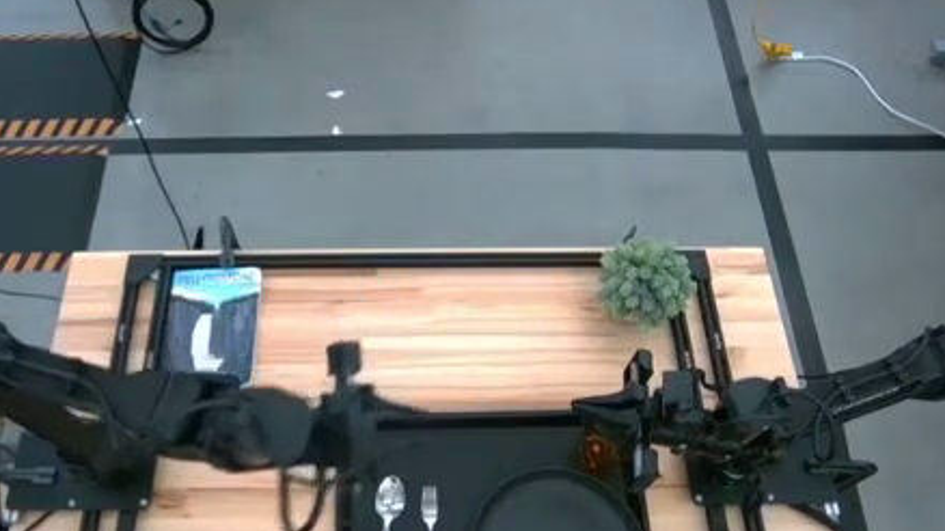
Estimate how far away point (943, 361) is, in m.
0.849
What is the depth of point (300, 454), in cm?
63.5
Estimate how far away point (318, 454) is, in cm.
63.2
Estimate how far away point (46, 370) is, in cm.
61.7
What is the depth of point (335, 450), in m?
0.613
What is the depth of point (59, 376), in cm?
61.5
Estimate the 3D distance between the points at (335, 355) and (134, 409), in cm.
18.6
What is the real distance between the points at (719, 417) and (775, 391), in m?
0.066
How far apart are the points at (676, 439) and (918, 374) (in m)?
0.289
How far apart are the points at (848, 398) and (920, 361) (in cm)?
8.8
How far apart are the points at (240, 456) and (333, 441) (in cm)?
8.3
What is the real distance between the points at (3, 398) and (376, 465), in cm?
40.2
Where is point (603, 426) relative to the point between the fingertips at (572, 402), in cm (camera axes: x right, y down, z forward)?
3.7, 2.9, 0.0
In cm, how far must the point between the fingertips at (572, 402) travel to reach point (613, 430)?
6.1
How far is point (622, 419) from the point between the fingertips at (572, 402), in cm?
6.3
